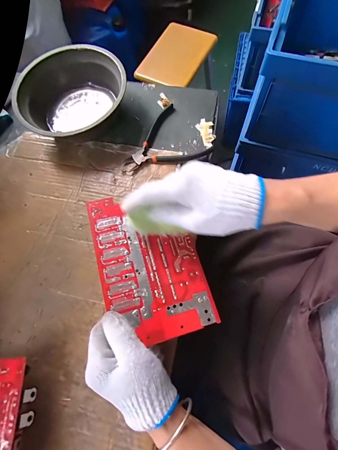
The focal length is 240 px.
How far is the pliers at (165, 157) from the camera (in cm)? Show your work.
Edge pixels: (122, 171), (213, 121)
Real span parallel to the image plane ~ 18.2 cm
Apparent span = sqrt((213 - 122)**2 + (171 - 121)**2) = 104 px
Distance from the camera = focal length * real span / apparent span = 240 * 18.2 / 104 = 42.0 cm
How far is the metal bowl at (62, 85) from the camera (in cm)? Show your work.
Edge pixels: (12, 91), (125, 90)
Real span parallel to the image plane ~ 20.2 cm
Apparent span = sqrt((125 - 12)**2 + (91 - 90)**2) = 113 px
Distance from the camera = focal length * real span / apparent span = 240 * 20.2 / 113 = 42.9 cm
